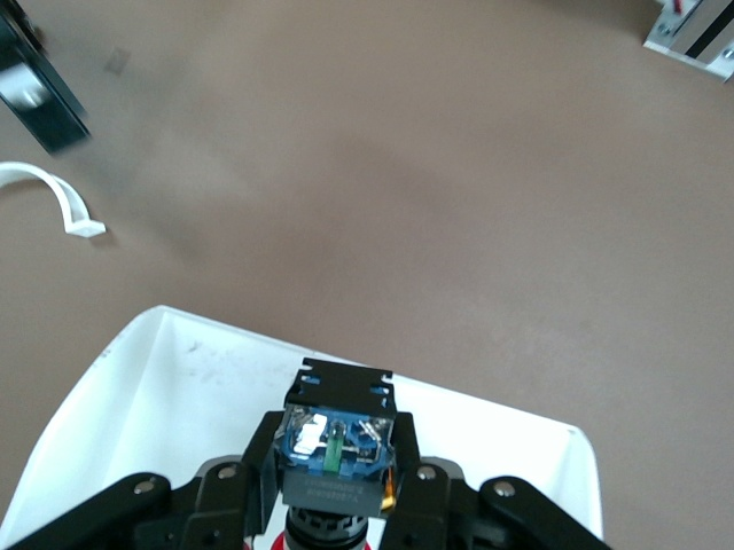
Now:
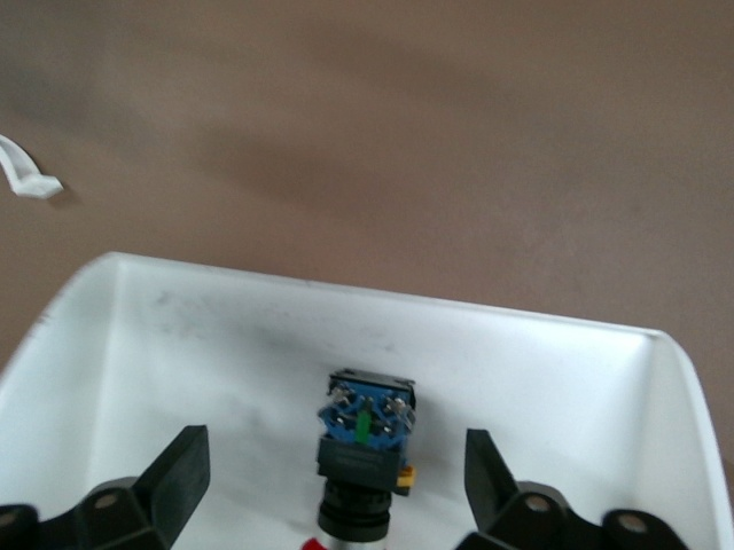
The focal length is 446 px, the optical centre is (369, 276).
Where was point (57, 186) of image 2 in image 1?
[102, 230]
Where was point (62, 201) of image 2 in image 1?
[103, 243]
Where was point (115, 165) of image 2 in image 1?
[155, 221]
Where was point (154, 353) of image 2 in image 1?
[178, 391]
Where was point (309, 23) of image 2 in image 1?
[338, 133]
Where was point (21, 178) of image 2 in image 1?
[74, 220]
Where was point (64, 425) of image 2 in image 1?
[98, 441]
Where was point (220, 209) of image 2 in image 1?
[240, 271]
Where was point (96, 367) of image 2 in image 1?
[130, 396]
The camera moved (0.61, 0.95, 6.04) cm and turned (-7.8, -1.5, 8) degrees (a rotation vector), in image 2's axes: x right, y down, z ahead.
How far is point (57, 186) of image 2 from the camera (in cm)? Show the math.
Match in image 1: (102, 230)
Lens distortion: small
With the camera's turn undone = (102, 230) rotated by (7.8, 1.5, -8) degrees = (105, 206)
Shift in x = 105 − 57 = 48 px
Pixels from centre = 105 − 369 = -264 px
Depth = (focal length × move right − pixels from centre × move ahead) / shift = (446 × 0.61 − (-264) × 6.04) / 48 = (272.06 − (-1594.56)) / 48 = 1866.62 / 48 = 38.9 cm
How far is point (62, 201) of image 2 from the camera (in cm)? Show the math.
Match in image 1: (103, 243)
Lens distortion: small
With the camera's turn undone = (103, 243) rotated by (7.8, 1.5, -8) degrees = (109, 219)
Shift in x = 109 − 62 = 47 px
Pixels from centre = 109 − 369 = -260 px
Depth = (focal length × move right − pixels from centre × move ahead) / shift = (446 × 0.61 − (-260) × 6.04) / 47 = (272.06 − (-1570.4)) / 47 = 1842.46 / 47 = 39.2 cm
